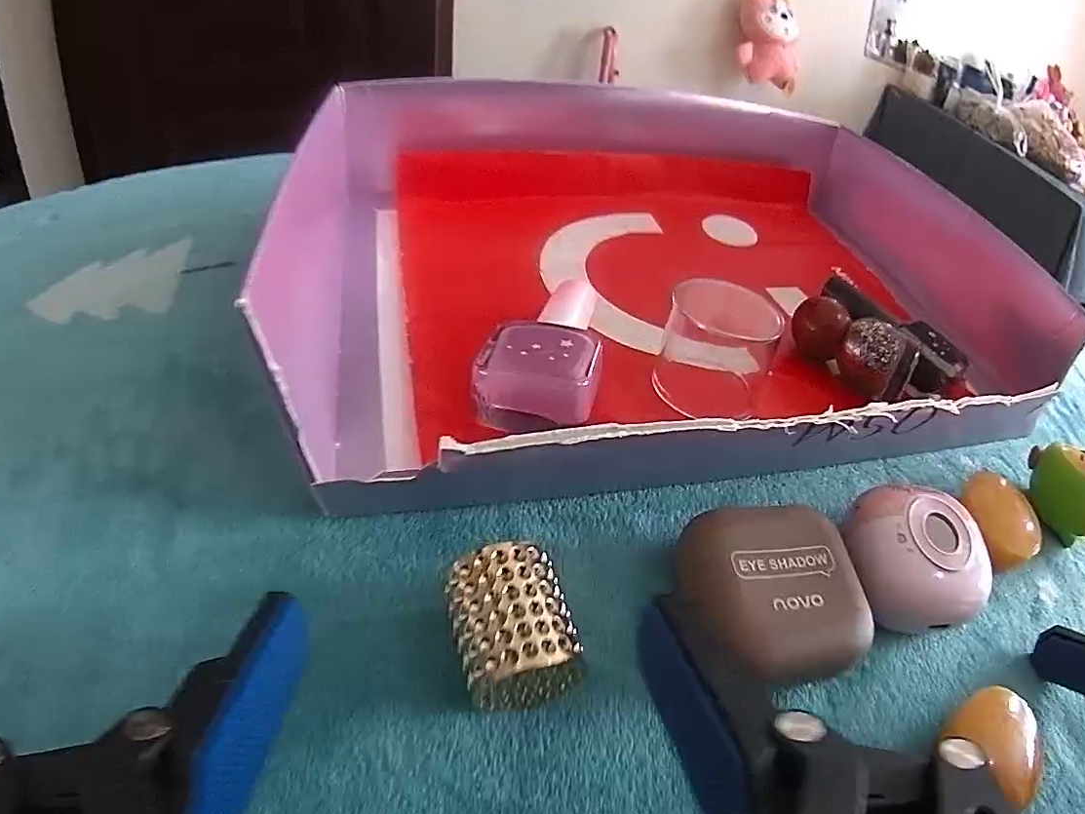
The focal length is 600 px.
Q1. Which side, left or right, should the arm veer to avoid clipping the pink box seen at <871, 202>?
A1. Left.

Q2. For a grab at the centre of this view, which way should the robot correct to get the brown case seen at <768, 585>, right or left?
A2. Right.

